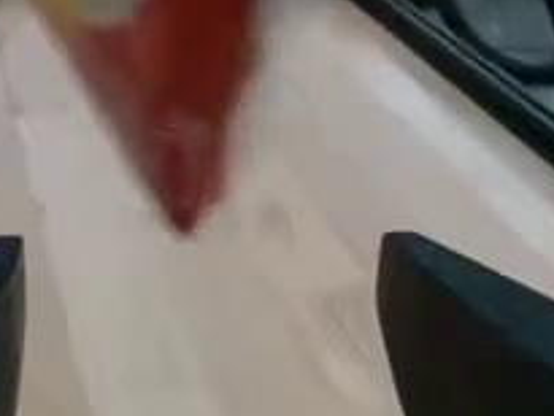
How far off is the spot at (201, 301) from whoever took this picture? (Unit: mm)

364

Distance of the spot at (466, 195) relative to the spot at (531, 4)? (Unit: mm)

3109

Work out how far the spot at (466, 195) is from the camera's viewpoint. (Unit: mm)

482

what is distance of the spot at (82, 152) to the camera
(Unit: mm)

442

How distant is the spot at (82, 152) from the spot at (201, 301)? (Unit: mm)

122

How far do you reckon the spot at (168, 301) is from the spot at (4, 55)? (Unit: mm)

240

